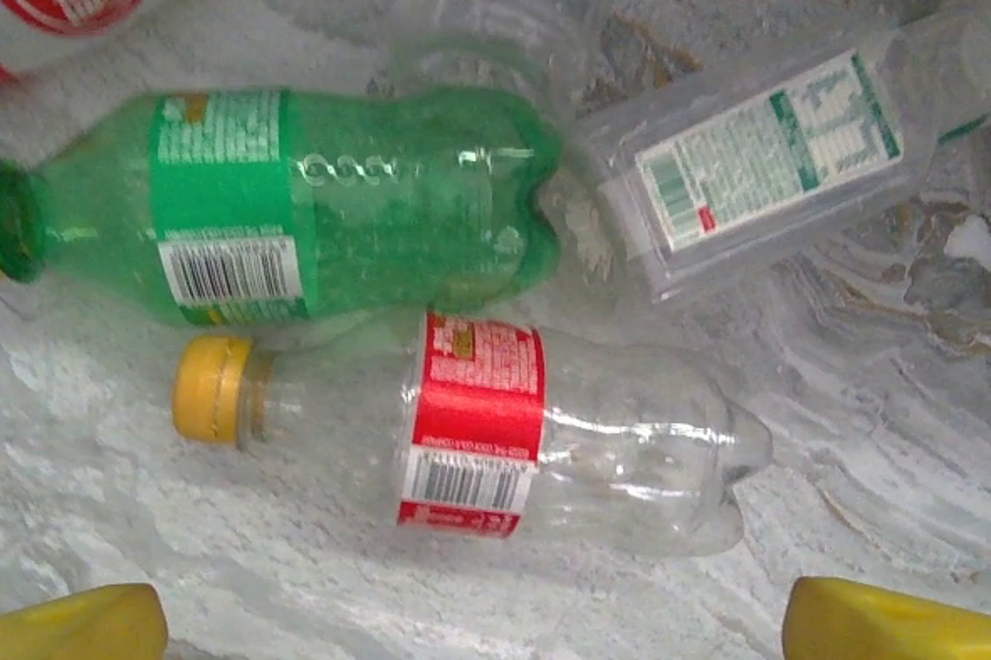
Operator: What's the depth to the red-labelled bottle near (34, 0) (millimeters)?
Robot: 165 mm
Operator: Left or right: which way must the jaws travel to line up with the red-labelled bottle near (34, 0)?
Robot: left
Operator: Up or down in my own frame, to aim at the red-labelled bottle near (34, 0)?
Robot: up
